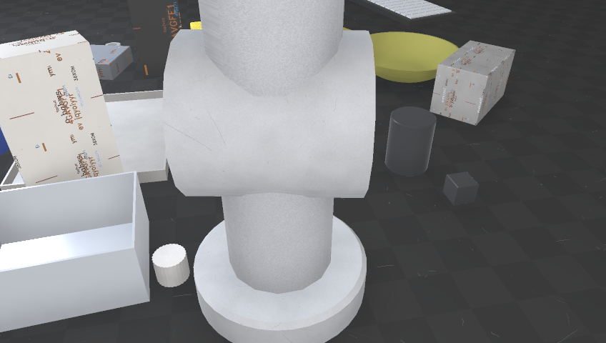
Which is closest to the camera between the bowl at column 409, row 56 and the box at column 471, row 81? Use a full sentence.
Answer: The nearer to the camera, of the bowl at column 409, row 56 and the box at column 471, row 81, is the box.
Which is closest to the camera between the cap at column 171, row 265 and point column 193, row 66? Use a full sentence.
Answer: The nearer to the camera, of the cap at column 171, row 265 and point column 193, row 66, is point column 193, row 66.
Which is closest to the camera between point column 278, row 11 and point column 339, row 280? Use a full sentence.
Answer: The nearer to the camera, of point column 278, row 11 and point column 339, row 280, is point column 278, row 11.
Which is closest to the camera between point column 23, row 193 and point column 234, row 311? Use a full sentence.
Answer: The nearer to the camera, of point column 23, row 193 and point column 234, row 311, is point column 234, row 311.
